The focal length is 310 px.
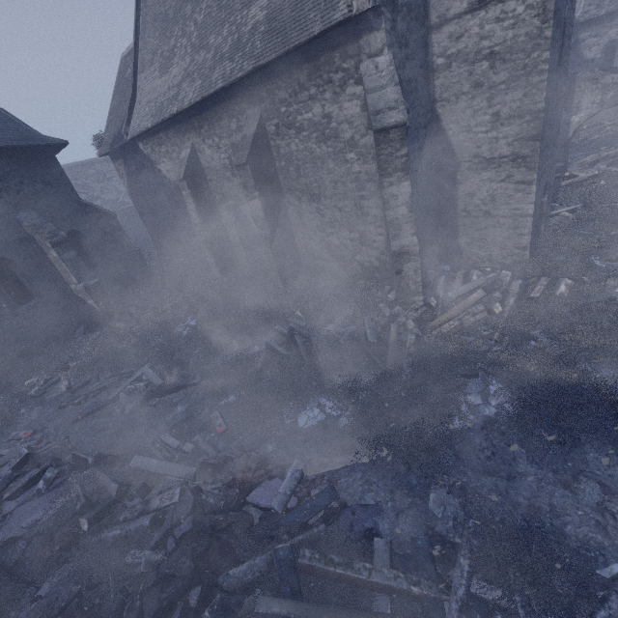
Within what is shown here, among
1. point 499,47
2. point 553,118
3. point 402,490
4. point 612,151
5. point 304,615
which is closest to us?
point 304,615

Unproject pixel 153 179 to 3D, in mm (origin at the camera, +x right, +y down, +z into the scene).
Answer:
(-8714, -7257, 17266)

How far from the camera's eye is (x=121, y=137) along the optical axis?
16.4 meters

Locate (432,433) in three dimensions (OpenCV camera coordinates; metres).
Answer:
(2.02, 2.04, 5.07)

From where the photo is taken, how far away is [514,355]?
6.11m

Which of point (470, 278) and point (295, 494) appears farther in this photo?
point (470, 278)

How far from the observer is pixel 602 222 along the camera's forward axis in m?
9.59

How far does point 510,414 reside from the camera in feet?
16.9

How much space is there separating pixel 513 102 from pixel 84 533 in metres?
12.6

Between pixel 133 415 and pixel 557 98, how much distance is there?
14134 mm

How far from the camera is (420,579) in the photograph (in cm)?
366

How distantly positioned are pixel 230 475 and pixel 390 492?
9.14 feet

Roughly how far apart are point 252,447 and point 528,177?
9.46 m

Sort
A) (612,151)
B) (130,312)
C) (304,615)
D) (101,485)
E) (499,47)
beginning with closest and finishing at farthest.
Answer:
1. (304,615)
2. (101,485)
3. (499,47)
4. (130,312)
5. (612,151)

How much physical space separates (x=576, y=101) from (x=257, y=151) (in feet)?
44.8

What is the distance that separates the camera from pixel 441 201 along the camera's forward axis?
32.2ft

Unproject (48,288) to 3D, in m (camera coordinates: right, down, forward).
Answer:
(-10.17, -0.81, 12.07)

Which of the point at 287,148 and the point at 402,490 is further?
the point at 287,148

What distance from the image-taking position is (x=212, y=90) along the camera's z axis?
9.59 m

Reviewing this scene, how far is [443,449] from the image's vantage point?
5051 millimetres

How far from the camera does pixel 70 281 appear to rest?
39.4 ft

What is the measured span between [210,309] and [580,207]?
14472 millimetres

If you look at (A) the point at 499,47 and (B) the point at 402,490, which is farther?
(A) the point at 499,47
